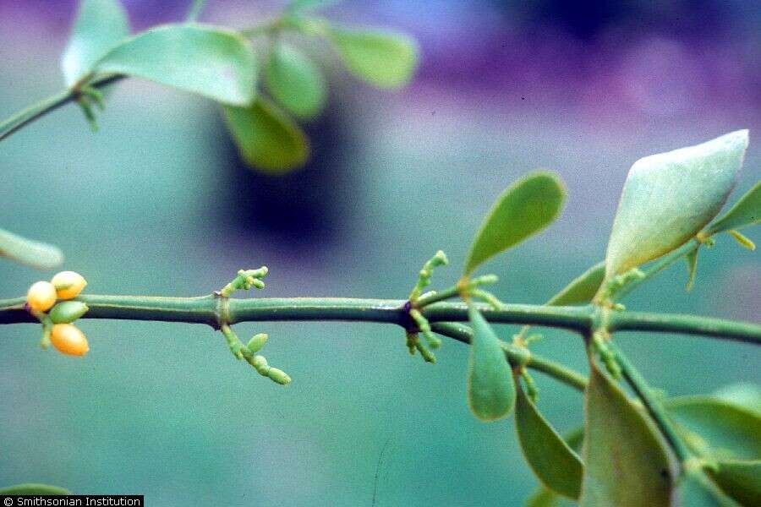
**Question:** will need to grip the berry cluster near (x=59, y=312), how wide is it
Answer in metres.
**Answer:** Best guess: 0.007 metres.

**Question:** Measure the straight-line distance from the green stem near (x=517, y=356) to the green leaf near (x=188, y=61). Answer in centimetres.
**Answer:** roughly 7.1 centimetres

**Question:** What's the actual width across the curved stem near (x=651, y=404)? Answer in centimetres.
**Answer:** Roughly 0.2 centimetres.

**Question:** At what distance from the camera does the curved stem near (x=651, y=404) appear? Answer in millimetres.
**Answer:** Looks like 139 millimetres.

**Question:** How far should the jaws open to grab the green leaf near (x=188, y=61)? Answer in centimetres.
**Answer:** About 1.1 centimetres.

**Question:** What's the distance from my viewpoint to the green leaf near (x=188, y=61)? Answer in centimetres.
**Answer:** Roughly 17.9 centimetres.

